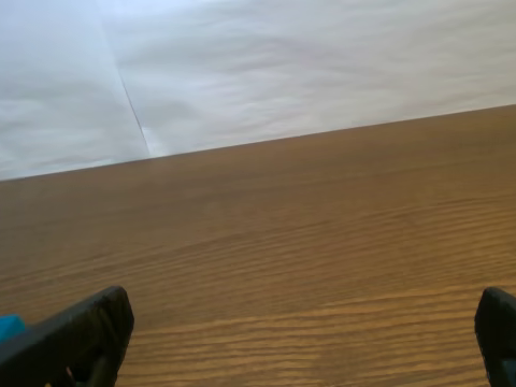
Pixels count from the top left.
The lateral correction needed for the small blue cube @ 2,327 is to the left.
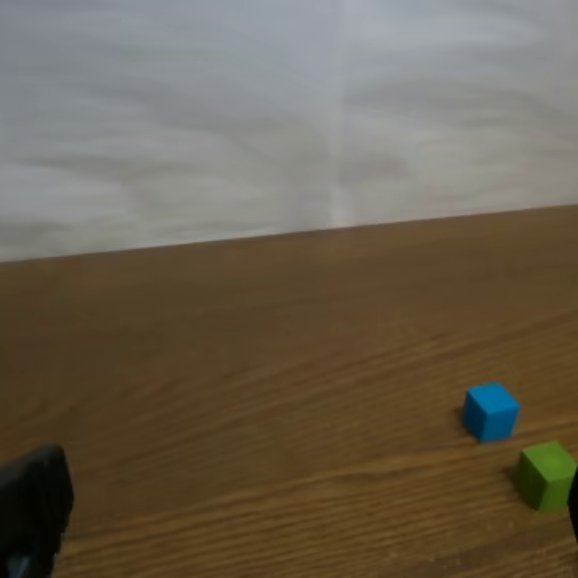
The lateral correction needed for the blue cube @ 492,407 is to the right.
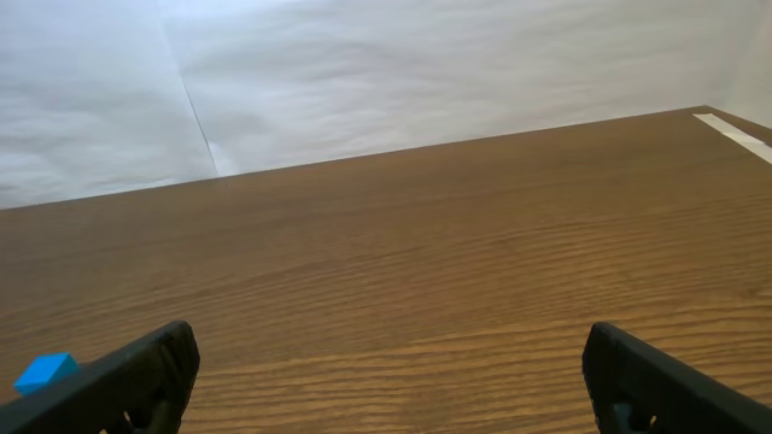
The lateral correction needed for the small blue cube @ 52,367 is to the left.
